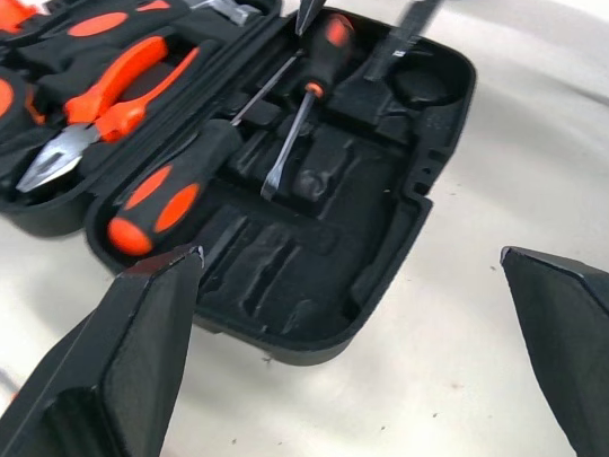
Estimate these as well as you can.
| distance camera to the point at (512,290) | 9.8cm |
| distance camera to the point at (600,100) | 32.7cm |
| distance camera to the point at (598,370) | 6.8cm |
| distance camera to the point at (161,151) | 23.7cm |
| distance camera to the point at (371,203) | 24.4cm |
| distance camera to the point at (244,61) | 28.1cm |
